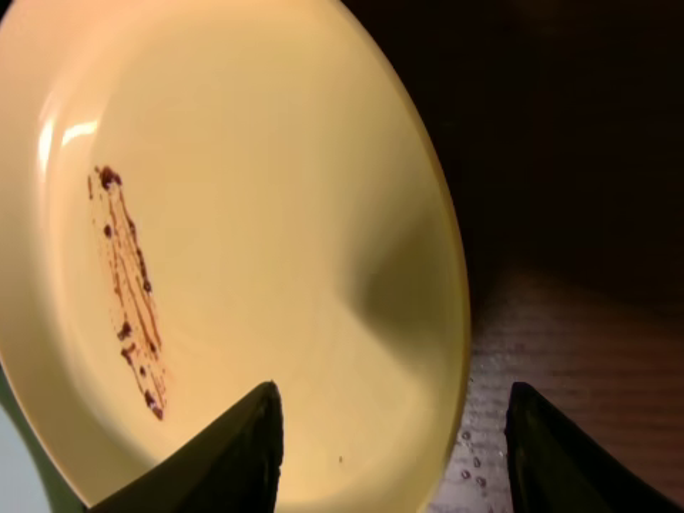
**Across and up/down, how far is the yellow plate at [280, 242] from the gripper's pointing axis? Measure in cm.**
Shift 3.1 cm left and 2.0 cm up.

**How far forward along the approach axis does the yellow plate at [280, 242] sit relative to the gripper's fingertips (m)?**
Looks like 0.048 m.

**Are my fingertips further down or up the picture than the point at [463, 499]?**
In the picture, the fingertips appear further up.

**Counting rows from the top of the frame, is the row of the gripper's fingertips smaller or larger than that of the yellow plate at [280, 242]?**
The row number is larger for the gripper's fingertips.

